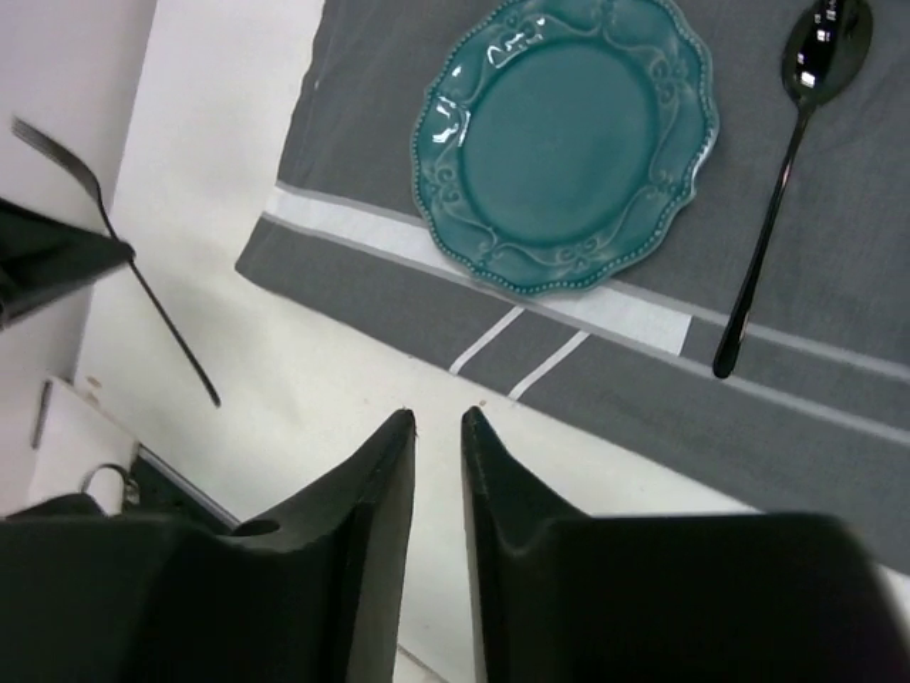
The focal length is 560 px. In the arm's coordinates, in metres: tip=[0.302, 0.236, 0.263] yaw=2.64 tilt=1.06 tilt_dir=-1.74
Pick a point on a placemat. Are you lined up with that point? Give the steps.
Placemat: at (806, 430)
Spot straight below the gripper: (637, 407)
Error right in the picture ≈ 0.089 m
Error up in the picture ≈ -0.013 m
Picture right, in the arm's axes = (cos(yaw), sin(yaw)) = (cos(2.64), sin(2.64)) = (-0.877, 0.481)
Picture up, in the arm's axes = (-sin(yaw), cos(yaw)) = (-0.481, -0.877)
Move = error right × picture right + error up × picture up = 0.089 × (-0.877, 0.481) + (-0.013) × (-0.481, -0.877) = (-0.072, 0.054) m
Target = tip + move = (0.302, 0.236) + (-0.072, 0.054) = (0.230, 0.290) m
Distance to move = √((-0.072)² + 0.054²) = 0.090 m
Lined up (within 0.02 m)? 0.090 ≥ 0.02, so no
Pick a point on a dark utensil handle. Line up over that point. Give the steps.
Dark utensil handle: at (728, 352)
Spot straight below the gripper: (637, 407)
Error right in the picture ≈ 0.053 m
Error up in the picture ≈ 0.031 m
Picture right, in the arm's axes = (cos(yaw), sin(yaw)) = (cos(2.64), sin(2.64)) = (-0.877, 0.481)
Picture up, in the arm's axes = (-sin(yaw), cos(yaw)) = (-0.481, -0.877)
Move = error right × picture right + error up × picture up = 0.053 × (-0.877, 0.481) + 0.031 × (-0.481, -0.877) = (-0.061, -0.002) m
Target = tip + move = (0.302, 0.236) + (-0.061, -0.002) = (0.241, 0.234) m
Distance to move = √((-0.061)² + (-0.002)²) = 0.061 m
Already lined up (within 0.02 m)? 0.061 ≥ 0.02, so no
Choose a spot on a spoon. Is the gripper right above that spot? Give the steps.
Spoon: at (826, 50)
Spot straight below the gripper: (637, 407)
Error right in the picture ≈ 0.110 m
Error up in the picture ≈ 0.187 m
Picture right, in the arm's axes = (cos(yaw), sin(yaw)) = (cos(2.64), sin(2.64)) = (-0.877, 0.481)
Picture up, in the arm's axes = (-sin(yaw), cos(yaw)) = (-0.481, -0.877)
Move = error right × picture right + error up × picture up = 0.110 × (-0.877, 0.481) + 0.187 × (-0.481, -0.877) = (-0.186, -0.111) m
Target = tip + move = (0.302, 0.236) + (-0.186, -0.111) = (0.116, 0.125) m
Distance to move = √((-0.186)² + (-0.111)²) = 0.217 m
Lined up (within 0.02 m)? 0.217 ≥ 0.02, so no
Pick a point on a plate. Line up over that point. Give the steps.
Plate: at (566, 128)
Spot straight below the gripper: (637, 407)
Error right in the picture ≈ -0.035 m
Error up in the picture ≈ 0.183 m
Picture right, in the arm's axes = (cos(yaw), sin(yaw)) = (cos(2.64), sin(2.64)) = (-0.877, 0.481)
Picture up, in the arm's axes = (-sin(yaw), cos(yaw)) = (-0.481, -0.877)
Move = error right × picture right + error up × picture up = -0.035 × (-0.877, 0.481) + 0.183 × (-0.481, -0.877) = (-0.057, -0.177) m
Target = tip + move = (0.302, 0.236) + (-0.057, -0.177) = (0.245, 0.059) m
Distance to move = √((-0.057)² + (-0.177)²) = 0.186 m
Already lined up (within 0.02 m)? 0.186 ≥ 0.02, so no
